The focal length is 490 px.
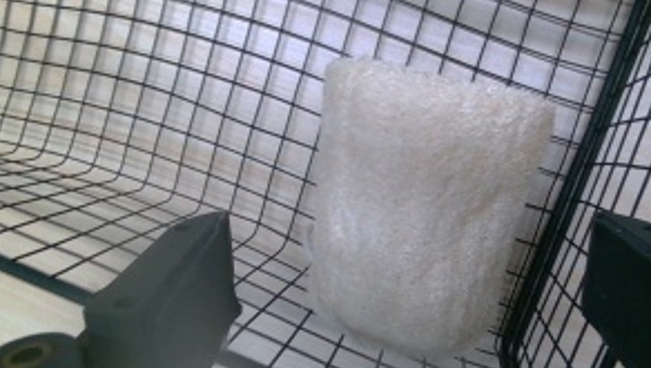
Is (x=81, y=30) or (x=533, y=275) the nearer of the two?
(x=533, y=275)

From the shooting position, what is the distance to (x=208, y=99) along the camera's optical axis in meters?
0.206

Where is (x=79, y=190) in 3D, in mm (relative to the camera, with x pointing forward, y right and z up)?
(224, -108, -3)

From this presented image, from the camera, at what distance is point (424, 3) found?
18.0cm

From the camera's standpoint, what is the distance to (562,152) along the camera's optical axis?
167 millimetres

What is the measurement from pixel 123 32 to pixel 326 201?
0.139m

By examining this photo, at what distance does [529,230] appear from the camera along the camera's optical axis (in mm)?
172

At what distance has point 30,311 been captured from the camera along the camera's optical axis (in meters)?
0.236

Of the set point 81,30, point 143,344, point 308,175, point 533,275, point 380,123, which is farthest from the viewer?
point 81,30

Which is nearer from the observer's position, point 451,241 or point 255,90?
point 451,241

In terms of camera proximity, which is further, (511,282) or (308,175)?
(308,175)

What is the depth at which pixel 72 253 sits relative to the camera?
22.4cm

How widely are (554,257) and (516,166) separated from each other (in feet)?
0.220

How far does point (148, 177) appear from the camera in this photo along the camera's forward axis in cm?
21.6

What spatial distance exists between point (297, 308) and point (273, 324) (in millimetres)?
13

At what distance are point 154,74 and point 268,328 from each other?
11.7 cm

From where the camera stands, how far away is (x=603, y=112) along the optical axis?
0.531 feet

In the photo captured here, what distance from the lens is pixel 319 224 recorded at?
0.135m

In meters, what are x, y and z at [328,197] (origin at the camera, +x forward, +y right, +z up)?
(0.131, 0.001, -0.004)

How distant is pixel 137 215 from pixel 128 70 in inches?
2.45

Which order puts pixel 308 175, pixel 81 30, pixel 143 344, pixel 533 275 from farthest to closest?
pixel 81 30, pixel 308 175, pixel 533 275, pixel 143 344

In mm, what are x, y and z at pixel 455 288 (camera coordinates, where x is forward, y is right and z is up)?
(123, 34, -27)

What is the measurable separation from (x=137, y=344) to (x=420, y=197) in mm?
76
